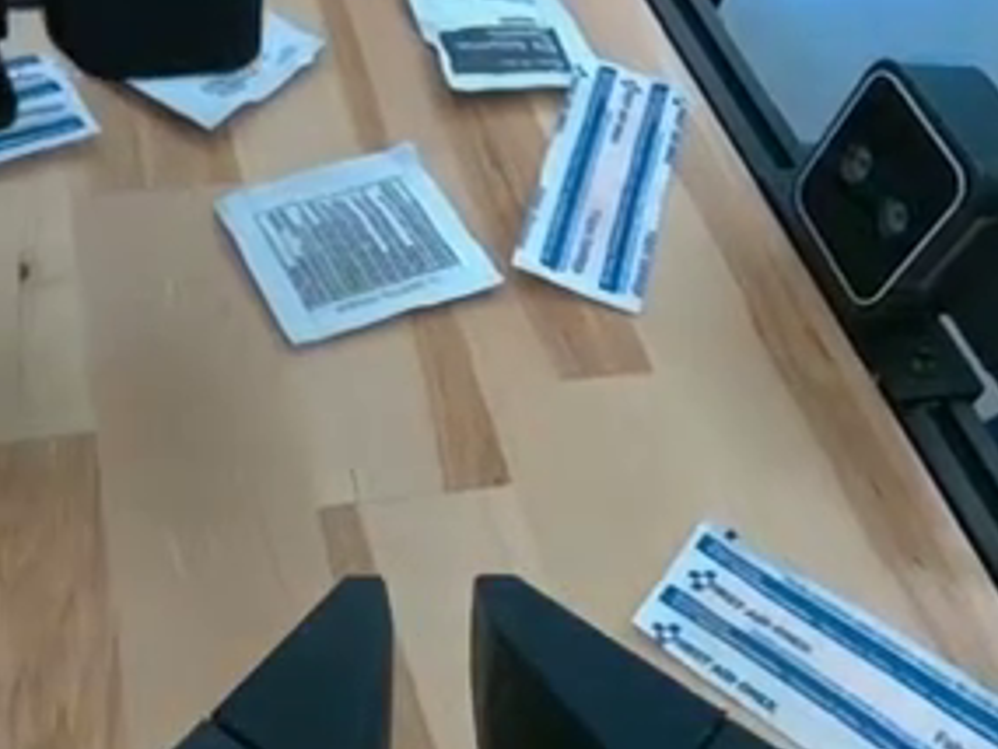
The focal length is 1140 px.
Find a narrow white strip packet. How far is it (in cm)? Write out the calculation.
Location: (611, 162)
Edge pixels: (543, 164), (664, 202)
Size in the image = √((664 - 543)² + (202 - 164)²) = 127 px
Actual size ≈ 3.4 cm
Distance from the camera = focal length · actual size / size in the image = 1140 · 3.4 / 127 = 30.5 cm
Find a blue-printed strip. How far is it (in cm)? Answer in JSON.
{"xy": [821, 691], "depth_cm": 22.5}
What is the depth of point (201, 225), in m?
0.28
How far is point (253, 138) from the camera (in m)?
0.30
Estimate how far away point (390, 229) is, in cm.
28.8
